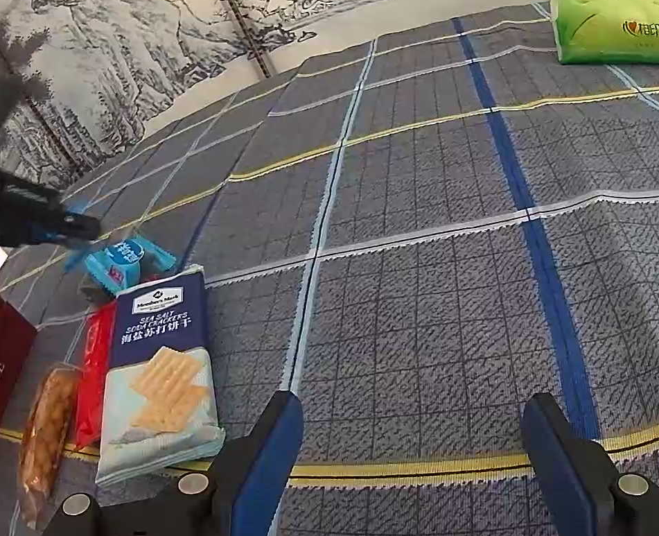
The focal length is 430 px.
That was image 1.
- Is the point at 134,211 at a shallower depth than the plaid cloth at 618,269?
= Nope
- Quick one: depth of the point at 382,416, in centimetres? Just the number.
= 13.8
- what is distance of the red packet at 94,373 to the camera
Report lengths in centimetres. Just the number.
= 21.1
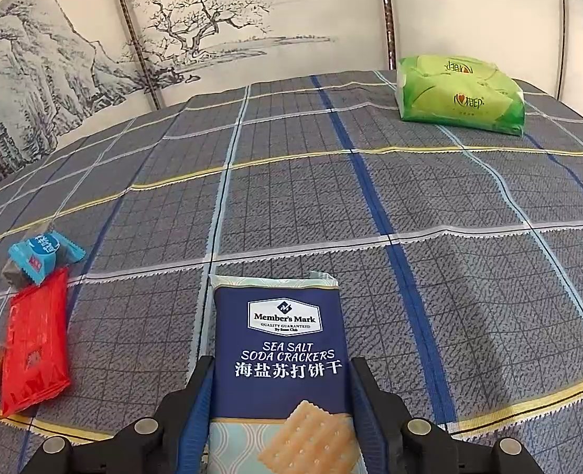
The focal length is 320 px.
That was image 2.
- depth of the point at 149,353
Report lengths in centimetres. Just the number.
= 14.3
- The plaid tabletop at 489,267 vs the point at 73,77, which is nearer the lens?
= plaid tabletop at 489,267
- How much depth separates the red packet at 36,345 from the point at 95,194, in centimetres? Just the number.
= 15.7
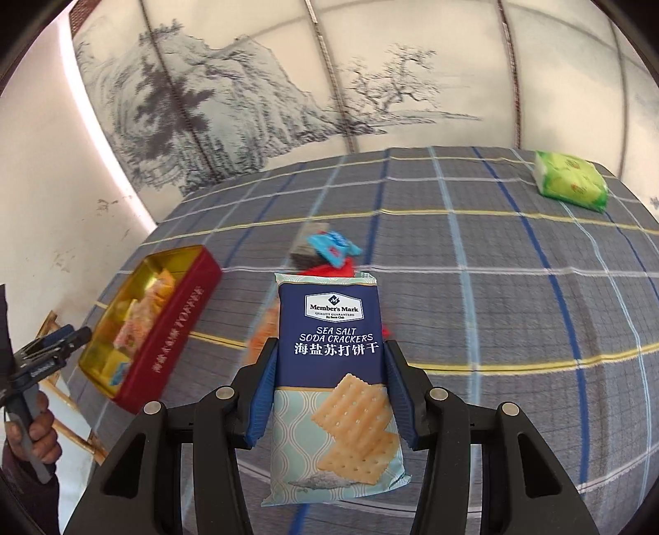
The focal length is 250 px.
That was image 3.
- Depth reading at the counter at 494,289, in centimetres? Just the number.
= 20.6
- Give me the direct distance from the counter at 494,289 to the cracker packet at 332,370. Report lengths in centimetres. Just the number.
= 18.8
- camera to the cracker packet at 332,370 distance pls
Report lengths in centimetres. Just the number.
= 10.7
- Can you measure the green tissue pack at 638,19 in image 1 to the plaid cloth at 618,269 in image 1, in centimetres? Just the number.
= 22.0
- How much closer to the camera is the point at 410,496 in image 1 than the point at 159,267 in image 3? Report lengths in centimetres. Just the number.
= 26.6
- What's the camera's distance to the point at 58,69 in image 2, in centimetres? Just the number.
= 50.2
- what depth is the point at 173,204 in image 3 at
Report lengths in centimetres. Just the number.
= 90.7
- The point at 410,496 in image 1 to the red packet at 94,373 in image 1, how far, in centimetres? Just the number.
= 18.6
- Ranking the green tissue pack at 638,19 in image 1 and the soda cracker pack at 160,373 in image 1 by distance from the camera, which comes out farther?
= green tissue pack
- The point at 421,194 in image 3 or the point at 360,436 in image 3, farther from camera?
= point at 421,194 in image 3
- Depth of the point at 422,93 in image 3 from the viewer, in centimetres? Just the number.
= 49.5
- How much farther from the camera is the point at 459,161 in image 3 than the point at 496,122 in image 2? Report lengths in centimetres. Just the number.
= 15.1
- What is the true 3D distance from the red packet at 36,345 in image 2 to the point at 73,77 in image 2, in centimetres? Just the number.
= 65.8
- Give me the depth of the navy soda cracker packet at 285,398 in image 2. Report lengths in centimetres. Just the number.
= 10.0
